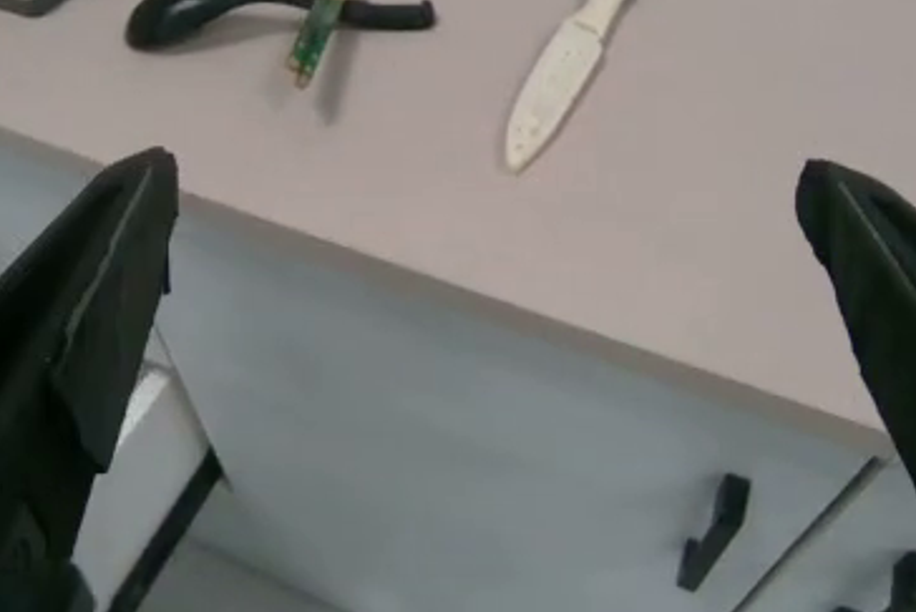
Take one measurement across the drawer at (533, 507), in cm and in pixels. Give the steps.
Physical size ~ 40.5 cm
Edge pixels: (187, 388), (750, 583)
Size in the image = sqrt((750 - 187)**2 + (583 - 388)**2) = 596 px
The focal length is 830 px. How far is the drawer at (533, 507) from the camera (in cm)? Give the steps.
Depth = focal length * physical size / size in the image = 830 * 40.5 / 596 = 56.4 cm
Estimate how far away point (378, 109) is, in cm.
43.8
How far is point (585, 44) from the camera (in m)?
0.479
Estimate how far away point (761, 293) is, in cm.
36.5
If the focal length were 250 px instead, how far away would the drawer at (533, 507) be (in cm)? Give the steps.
Depth = focal length * physical size / size in the image = 250 * 40.5 / 596 = 17.0 cm
